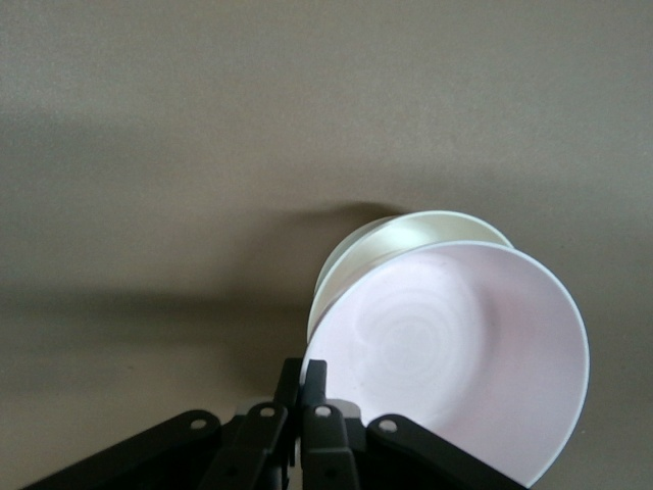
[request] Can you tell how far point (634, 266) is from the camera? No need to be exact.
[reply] 10 inches.
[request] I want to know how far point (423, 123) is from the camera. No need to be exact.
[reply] 8 inches.
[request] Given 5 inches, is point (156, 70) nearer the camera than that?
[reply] No.
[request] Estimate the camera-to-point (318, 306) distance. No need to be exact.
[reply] 8 inches.
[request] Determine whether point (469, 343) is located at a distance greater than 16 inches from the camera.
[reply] No.
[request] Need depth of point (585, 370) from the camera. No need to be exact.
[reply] 6 inches.
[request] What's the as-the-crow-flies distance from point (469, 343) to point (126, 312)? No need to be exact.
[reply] 7 inches.
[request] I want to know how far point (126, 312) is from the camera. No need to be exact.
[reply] 8 inches.
